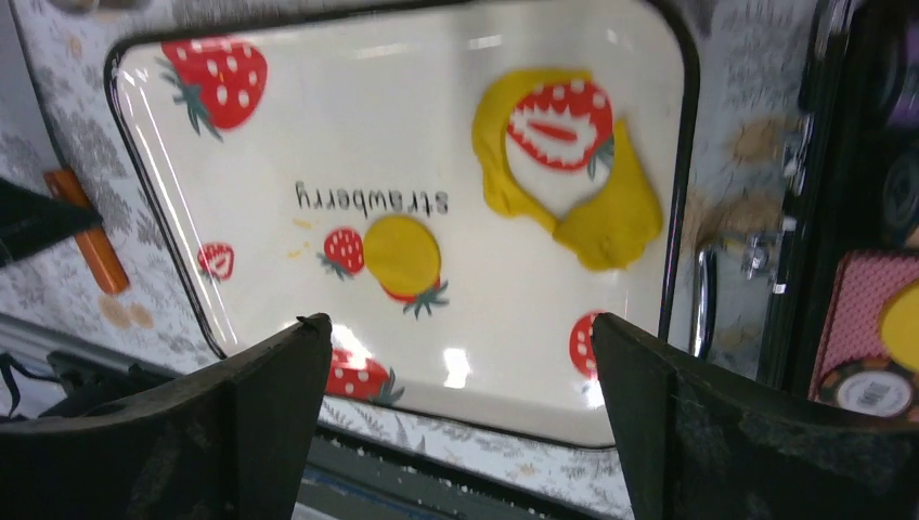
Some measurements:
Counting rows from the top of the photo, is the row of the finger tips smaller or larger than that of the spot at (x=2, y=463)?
Smaller.
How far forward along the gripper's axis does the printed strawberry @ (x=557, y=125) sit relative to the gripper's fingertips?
118 millimetres.
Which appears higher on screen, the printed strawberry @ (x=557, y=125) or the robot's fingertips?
The printed strawberry @ (x=557, y=125).
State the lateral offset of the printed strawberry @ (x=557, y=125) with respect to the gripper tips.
Right 46 millimetres.
